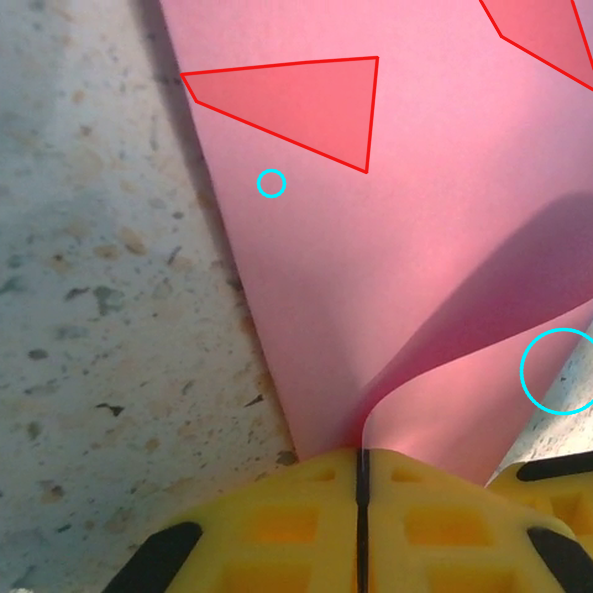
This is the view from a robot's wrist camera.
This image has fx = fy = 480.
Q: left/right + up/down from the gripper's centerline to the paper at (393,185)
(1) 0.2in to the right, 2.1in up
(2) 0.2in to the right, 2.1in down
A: 1
